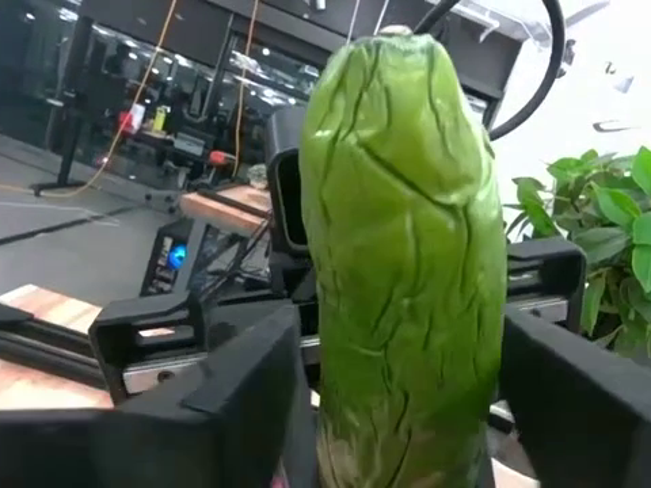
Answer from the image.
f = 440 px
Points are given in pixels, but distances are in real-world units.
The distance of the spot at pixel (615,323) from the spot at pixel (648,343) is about three centimetres.
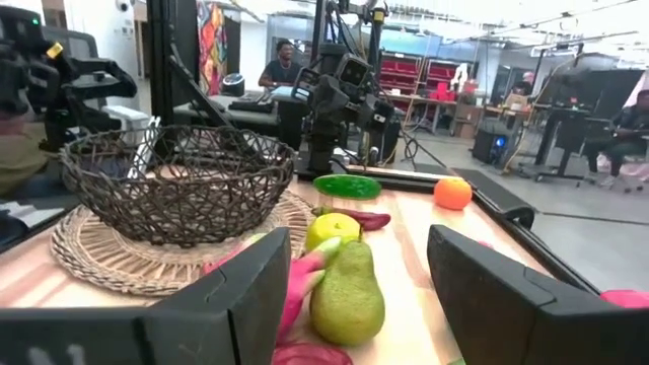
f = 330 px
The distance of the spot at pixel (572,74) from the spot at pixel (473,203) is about four hundred eighty-six centimetres.
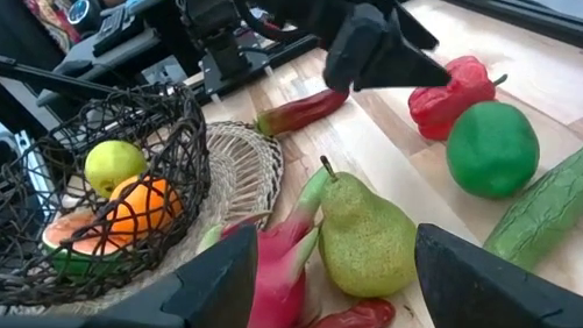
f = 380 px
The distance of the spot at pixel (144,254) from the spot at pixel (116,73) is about eighty centimetres.
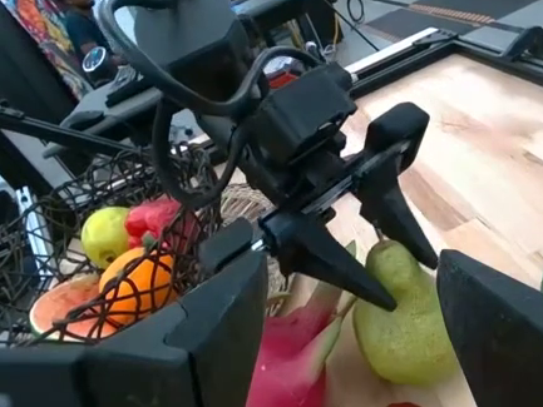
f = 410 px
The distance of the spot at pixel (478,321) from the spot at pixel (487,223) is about thirty-one centimetres.
